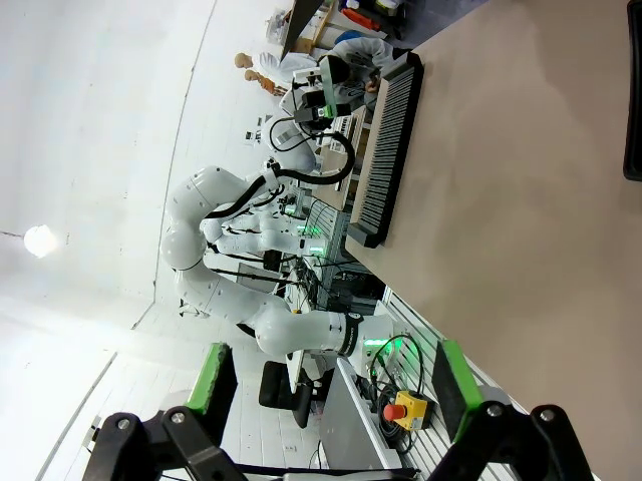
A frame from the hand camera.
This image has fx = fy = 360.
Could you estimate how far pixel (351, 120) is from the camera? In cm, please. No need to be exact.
204 cm

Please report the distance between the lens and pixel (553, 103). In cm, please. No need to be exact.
36 cm

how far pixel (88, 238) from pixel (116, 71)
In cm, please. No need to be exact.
259 cm

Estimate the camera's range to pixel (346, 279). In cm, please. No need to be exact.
243 cm

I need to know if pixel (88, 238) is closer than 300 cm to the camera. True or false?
False

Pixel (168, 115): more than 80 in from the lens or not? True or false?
True

